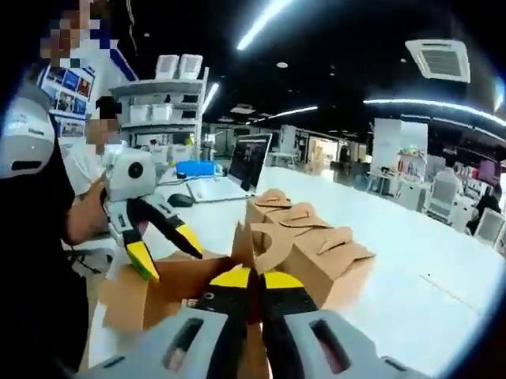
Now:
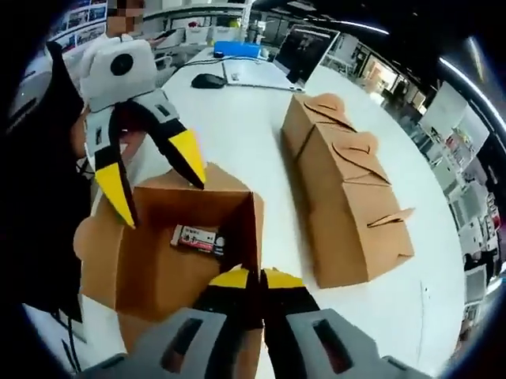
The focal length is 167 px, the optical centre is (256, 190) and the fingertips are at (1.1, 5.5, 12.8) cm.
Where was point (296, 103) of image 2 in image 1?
[250, 205]
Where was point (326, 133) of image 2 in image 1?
[274, 217]
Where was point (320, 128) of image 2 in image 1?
[269, 215]
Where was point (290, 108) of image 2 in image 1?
[247, 210]
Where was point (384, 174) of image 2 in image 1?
[325, 224]
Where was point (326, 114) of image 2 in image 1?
[272, 205]
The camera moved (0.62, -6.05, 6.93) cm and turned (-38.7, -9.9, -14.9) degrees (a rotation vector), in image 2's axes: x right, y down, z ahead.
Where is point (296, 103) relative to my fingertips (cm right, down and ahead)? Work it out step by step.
In image 1: (250, 205)
Lens distortion: too large to triangulate
Estimated depth ~ 24.2 cm
Right of the camera ~ 6.4 cm
Down from the camera ~ -14.5 cm
From the fingertips = (right, down, depth) - fingertips = (6.4, -14.5, 24.2) - (1.1, 5.5, 12.8) = (5.3, -20.0, 11.4) cm
Would closing now pinch that exact spot? no
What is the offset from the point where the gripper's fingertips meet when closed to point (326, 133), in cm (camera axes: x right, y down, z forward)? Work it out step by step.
In image 1: (274, 217)
Lens distortion: too large to triangulate
Estimated depth ~ 19.0 cm
Right of the camera ~ 8.8 cm
Down from the camera ~ -7.3 cm
From the fingertips = (right, down, depth) - fingertips = (8.8, -7.3, 19.0) - (1.1, 5.5, 12.8) = (7.7, -12.8, 6.2) cm
Would closing now pinch that exact spot? no
